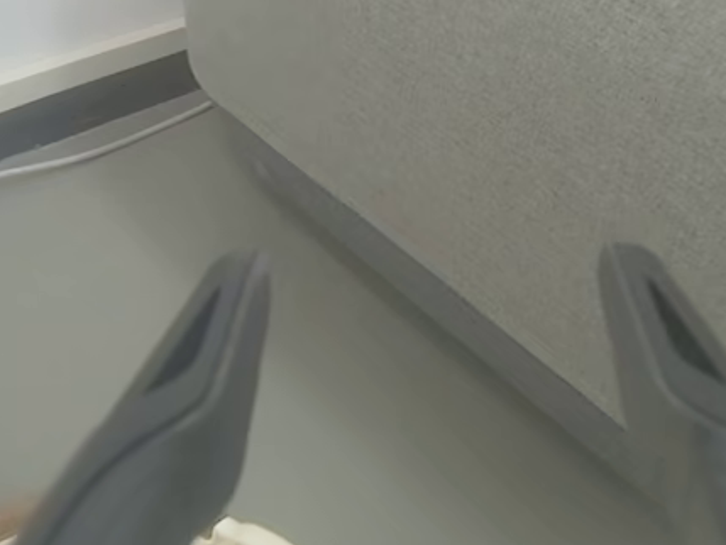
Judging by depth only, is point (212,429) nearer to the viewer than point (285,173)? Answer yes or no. Yes
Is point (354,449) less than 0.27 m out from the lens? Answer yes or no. No
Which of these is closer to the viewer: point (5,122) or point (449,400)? Point (449,400)
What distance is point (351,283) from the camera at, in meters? 0.627 m
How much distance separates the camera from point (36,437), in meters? 0.518 m
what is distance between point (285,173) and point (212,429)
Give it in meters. 0.483 m
